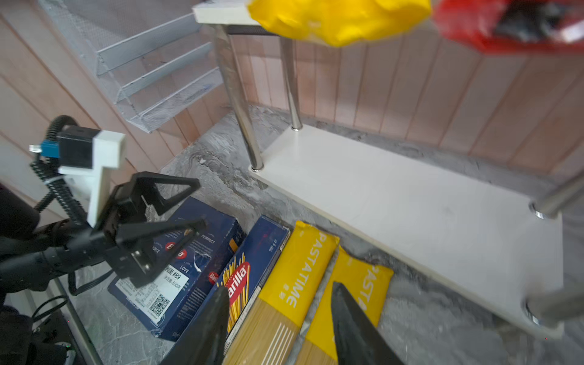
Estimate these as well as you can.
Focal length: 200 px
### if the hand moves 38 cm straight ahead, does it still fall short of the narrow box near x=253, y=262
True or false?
False.

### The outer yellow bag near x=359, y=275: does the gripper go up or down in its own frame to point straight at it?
down

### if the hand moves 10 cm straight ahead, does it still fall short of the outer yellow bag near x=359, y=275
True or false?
True.

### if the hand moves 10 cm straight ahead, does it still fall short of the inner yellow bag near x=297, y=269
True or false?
True.

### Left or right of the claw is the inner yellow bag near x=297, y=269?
right

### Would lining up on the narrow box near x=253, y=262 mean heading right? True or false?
False.

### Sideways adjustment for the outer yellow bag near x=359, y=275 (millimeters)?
136 to the right

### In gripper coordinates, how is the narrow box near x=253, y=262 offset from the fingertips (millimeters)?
39 to the left, then 194 down, then 196 forward

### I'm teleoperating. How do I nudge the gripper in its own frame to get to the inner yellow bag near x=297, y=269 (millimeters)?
37 to the right, then 198 down, then 184 forward

